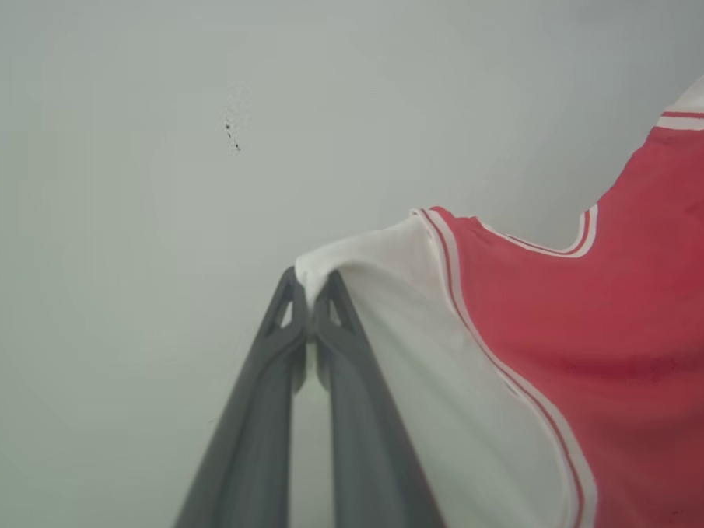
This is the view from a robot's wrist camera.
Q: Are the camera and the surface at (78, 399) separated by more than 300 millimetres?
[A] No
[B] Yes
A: B
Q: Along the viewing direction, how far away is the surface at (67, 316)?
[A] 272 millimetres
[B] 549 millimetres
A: B
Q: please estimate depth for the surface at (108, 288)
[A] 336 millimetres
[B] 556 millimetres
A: B
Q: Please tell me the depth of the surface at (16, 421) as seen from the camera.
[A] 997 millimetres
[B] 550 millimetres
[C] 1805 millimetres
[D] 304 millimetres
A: B
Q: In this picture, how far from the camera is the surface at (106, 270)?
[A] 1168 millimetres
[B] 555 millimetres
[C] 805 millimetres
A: B
